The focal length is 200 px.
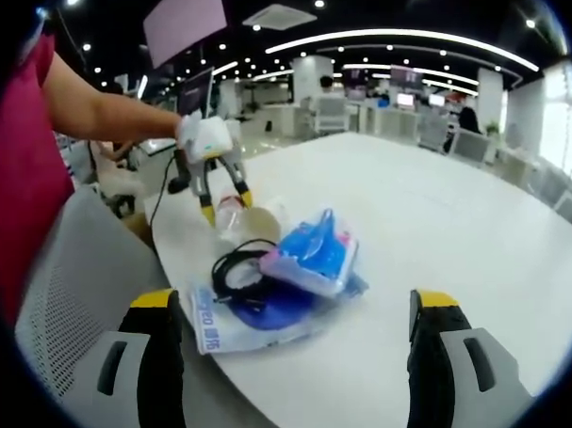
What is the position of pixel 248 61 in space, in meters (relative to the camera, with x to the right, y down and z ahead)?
(-1.048, -4.048, 4.131)

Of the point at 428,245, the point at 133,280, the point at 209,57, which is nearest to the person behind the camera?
the point at 133,280

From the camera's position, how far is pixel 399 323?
0.625 feet

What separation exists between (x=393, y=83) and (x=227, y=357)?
3589 mm

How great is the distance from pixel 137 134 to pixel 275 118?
4786mm

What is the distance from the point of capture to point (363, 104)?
3.180 m

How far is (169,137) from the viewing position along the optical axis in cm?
31.8

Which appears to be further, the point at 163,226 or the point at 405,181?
the point at 405,181

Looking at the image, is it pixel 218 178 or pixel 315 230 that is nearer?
pixel 315 230

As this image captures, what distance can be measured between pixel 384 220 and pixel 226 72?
18.502ft

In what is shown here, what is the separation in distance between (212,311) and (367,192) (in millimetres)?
433

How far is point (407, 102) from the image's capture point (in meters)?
2.424

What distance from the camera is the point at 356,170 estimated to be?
1.965 feet

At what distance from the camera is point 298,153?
2.561 feet

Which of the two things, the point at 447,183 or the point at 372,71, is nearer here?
the point at 447,183

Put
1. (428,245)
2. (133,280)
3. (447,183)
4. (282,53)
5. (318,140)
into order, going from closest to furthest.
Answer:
(133,280) → (428,245) → (447,183) → (318,140) → (282,53)

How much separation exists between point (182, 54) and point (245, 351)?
3.211 ft

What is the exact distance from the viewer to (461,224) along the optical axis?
1.073 feet

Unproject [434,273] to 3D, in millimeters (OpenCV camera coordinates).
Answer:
(233, 97, 242)

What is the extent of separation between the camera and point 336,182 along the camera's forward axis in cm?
52.6

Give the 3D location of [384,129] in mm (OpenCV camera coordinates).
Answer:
(1302, -1124, 2267)

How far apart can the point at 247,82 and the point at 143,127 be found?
17.390 ft

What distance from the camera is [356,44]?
357.9cm
